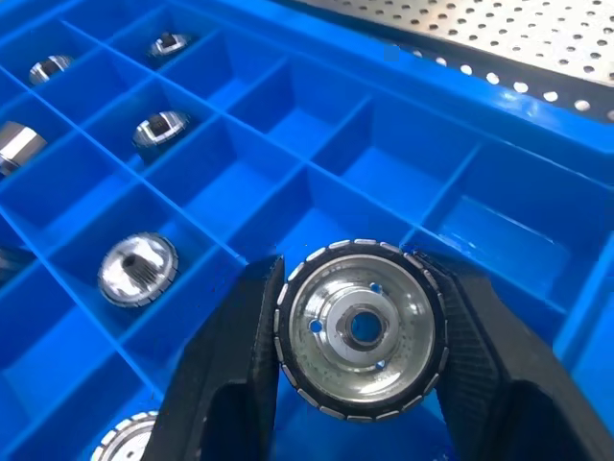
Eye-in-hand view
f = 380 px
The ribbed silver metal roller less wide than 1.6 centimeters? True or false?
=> false
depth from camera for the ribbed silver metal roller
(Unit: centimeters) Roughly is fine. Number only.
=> 8
